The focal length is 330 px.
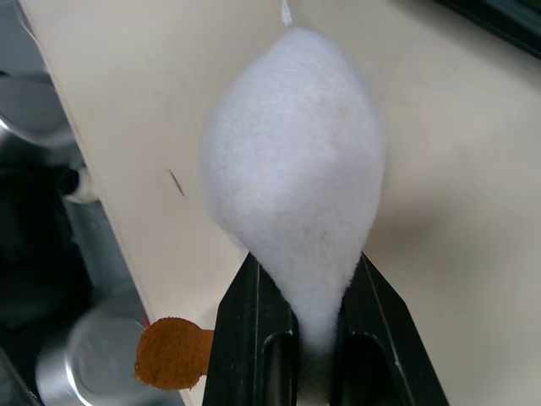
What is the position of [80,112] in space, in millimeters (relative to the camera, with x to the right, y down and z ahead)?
(-113, -53, 195)

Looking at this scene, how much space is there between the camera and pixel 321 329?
0.206 ft

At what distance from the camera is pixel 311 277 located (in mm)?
64

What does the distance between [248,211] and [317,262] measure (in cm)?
1.7

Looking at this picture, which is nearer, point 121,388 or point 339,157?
point 339,157

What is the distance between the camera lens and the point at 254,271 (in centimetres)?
6.6

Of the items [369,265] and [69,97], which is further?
[69,97]

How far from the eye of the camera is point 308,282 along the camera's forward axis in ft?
0.209

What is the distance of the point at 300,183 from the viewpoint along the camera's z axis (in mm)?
65

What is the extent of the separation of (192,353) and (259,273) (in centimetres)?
2.9

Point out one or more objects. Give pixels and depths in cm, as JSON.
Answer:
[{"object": "white fluffy puff", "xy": [296, 169], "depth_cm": 6.6}]

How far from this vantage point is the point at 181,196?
0.528 feet

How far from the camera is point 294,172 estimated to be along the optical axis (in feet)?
0.216

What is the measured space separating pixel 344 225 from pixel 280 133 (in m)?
0.023

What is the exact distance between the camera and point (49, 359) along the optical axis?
249 millimetres

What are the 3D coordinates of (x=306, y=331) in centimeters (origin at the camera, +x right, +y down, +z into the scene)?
(0.7, 2.5, 6.3)

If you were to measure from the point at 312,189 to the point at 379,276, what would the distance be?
0.022 metres
